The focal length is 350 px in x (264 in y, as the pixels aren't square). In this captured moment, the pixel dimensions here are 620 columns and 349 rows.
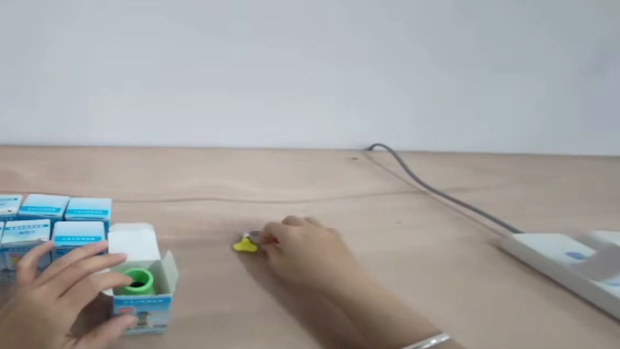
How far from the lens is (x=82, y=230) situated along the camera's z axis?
282 millimetres

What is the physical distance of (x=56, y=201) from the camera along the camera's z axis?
0.301 metres

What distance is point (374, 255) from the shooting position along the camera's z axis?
0.501m

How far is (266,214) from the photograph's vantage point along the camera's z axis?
20.34 inches

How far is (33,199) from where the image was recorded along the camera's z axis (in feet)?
0.954

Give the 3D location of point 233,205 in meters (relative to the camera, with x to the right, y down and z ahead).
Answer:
(-0.097, 0.059, 0.514)

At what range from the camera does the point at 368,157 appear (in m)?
0.813

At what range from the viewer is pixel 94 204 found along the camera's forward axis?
0.320 m

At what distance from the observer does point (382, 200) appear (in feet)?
2.125

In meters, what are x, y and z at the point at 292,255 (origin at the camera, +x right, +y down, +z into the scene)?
(-0.016, 0.101, 0.366)

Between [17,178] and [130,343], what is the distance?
0.351m

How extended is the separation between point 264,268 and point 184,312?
0.376 ft

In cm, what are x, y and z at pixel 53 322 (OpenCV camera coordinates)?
(-15.8, 13.6, 19.2)

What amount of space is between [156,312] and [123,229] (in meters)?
0.098

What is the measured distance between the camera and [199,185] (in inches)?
20.97
